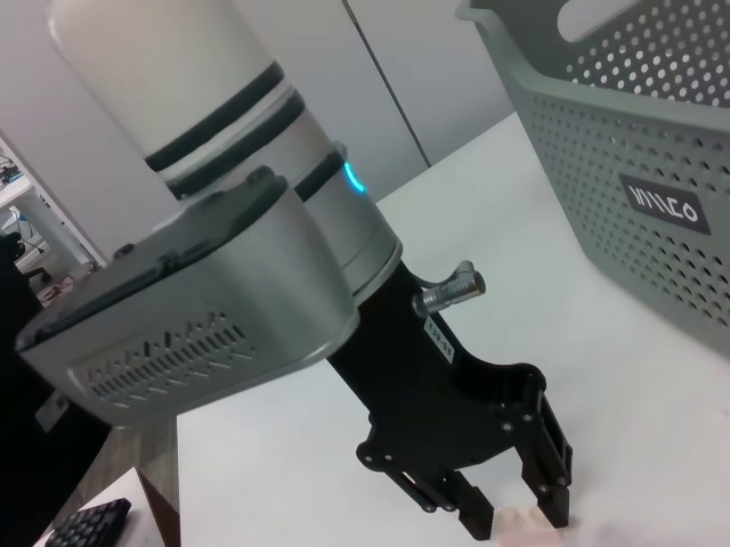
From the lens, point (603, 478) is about 0.340 m away.
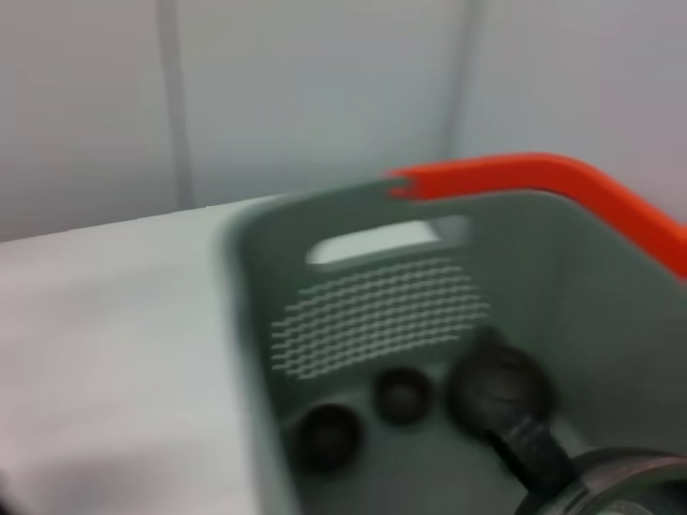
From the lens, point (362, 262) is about 0.451 m away.
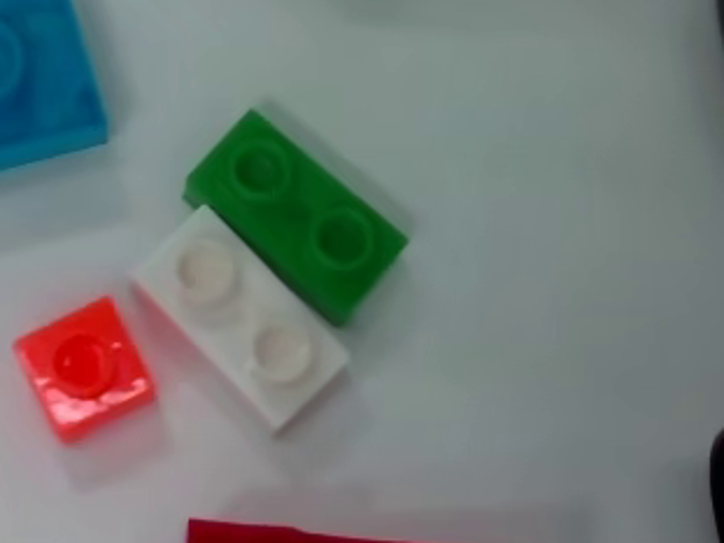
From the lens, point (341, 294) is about 0.206 m away.
